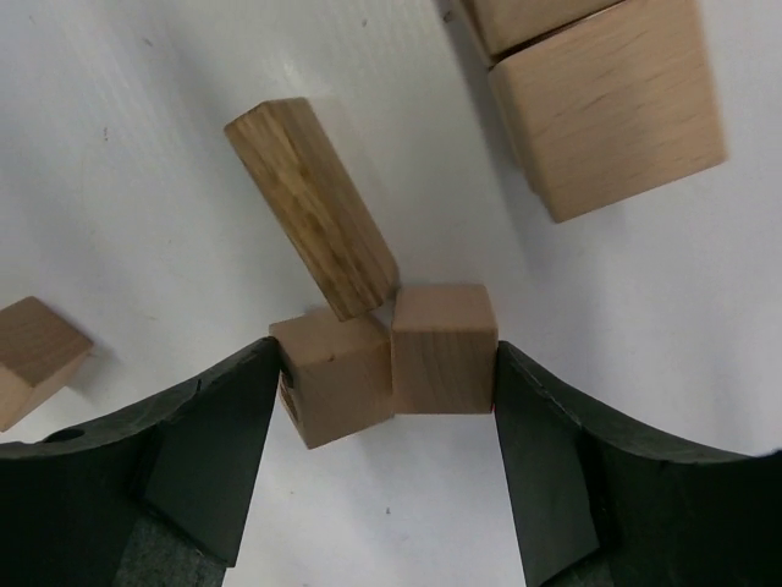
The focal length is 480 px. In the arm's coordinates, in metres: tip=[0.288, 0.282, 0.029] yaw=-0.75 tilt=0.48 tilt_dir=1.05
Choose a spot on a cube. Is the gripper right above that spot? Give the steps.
Cube: pixel (335, 382)
Going straight down, the gripper lands at: (383, 350)
Offset right in the picture ≈ -0.014 m
Offset up in the picture ≈ -0.007 m
Picture right, in the arm's axes = (cos(yaw), sin(yaw)) = (cos(-0.75), sin(-0.75)) = (0.732, -0.682)
Picture up, in the arm's axes = (-sin(yaw), cos(yaw)) = (0.682, 0.732)
Move = offset right × picture right + offset up × picture up = -0.014 × (0.732, -0.682) + (-0.007) × (0.682, 0.732) = (-0.015, 0.004) m
Target = tip + move = (0.288, 0.282) + (-0.015, 0.004) = (0.273, 0.286) m
Length of the move = √((-0.015)² + 0.004²) = 0.016 m
Lined up (within 0.02 m)? 0.016 < 0.02, so yes
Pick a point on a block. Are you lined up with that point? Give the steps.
Block: pixel (281, 143)
Going straight down, the gripper lands at: (383, 350)
Offset right in the picture ≈ -0.022 m
Offset up in the picture ≈ 0.063 m
Picture right, in the arm's axes = (cos(yaw), sin(yaw)) = (cos(-0.75), sin(-0.75)) = (0.732, -0.682)
Picture up, in the arm's axes = (-sin(yaw), cos(yaw)) = (0.682, 0.732)
Move = offset right × picture right + offset up × picture up = -0.022 × (0.732, -0.682) + 0.063 × (0.682, 0.732) = (0.027, 0.061) m
Target = tip + move = (0.288, 0.282) + (0.027, 0.061) = (0.315, 0.343) m
Length of the move = √(0.027² + 0.061²) = 0.067 m
Lined up (within 0.02 m)? 0.067 ≥ 0.02, so no
